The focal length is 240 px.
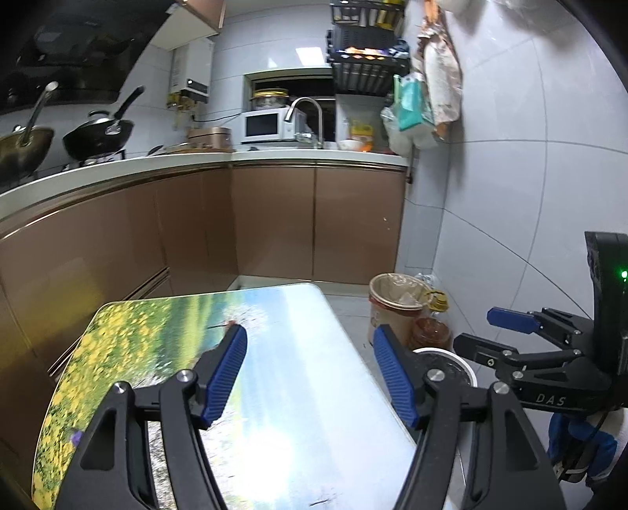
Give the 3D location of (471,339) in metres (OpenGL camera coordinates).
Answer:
(0.120, -0.056, -0.146)

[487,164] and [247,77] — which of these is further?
[247,77]

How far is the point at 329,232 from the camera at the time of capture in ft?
4.064

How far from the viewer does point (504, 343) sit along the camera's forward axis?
0.460 metres

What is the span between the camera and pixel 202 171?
894mm

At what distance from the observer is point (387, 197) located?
112.2 centimetres

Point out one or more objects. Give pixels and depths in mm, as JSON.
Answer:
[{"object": "cabinets", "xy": [314, 220], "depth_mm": 1222}, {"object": "bin", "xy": [451, 365], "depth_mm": 593}]

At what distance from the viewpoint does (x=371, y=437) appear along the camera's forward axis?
241 mm

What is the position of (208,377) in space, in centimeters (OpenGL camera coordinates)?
(-3.6, -4.0, -7.4)

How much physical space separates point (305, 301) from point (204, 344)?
23.4 cm

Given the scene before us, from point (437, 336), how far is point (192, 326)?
0.766 meters

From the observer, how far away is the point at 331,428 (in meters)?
0.256

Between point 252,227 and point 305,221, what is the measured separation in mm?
293

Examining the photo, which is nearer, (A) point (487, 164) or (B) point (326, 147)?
(A) point (487, 164)

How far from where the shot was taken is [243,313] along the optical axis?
18.87 inches

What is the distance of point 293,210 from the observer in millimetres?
1215

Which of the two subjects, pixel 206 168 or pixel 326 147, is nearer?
pixel 206 168

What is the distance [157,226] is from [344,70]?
118.6 centimetres
